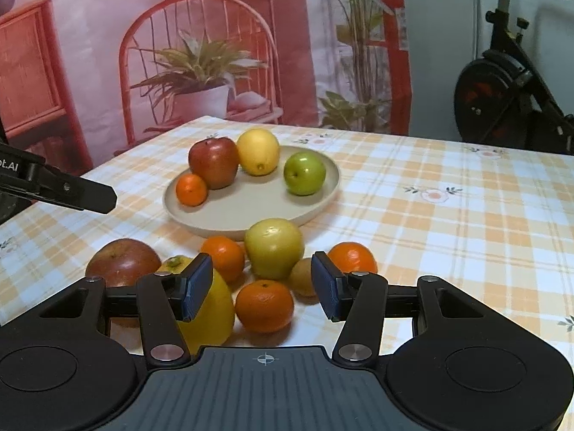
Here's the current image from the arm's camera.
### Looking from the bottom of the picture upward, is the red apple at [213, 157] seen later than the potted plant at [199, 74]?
No.

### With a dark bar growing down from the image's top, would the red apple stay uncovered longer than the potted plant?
Yes.

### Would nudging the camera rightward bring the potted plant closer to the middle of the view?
No.

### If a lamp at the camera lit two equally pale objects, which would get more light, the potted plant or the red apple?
The red apple.

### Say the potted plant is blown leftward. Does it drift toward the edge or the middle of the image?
The edge.

